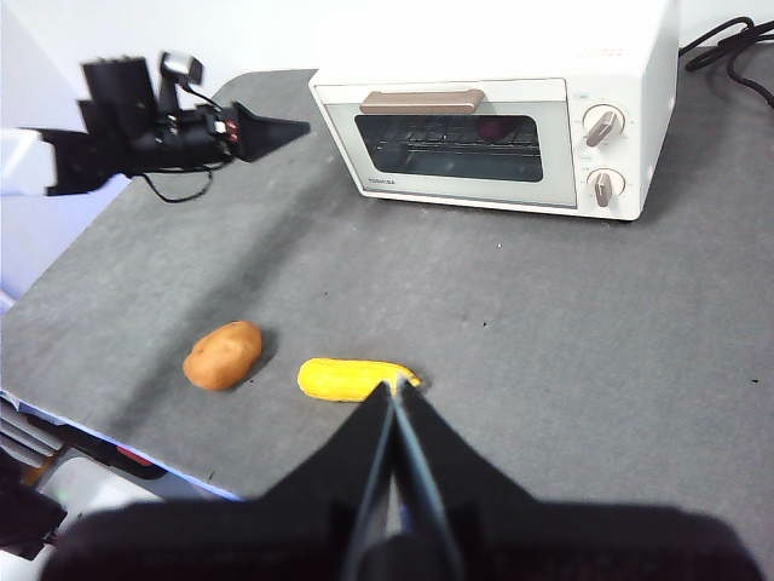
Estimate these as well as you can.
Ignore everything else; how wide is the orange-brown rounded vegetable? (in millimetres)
64
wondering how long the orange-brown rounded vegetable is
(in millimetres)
91
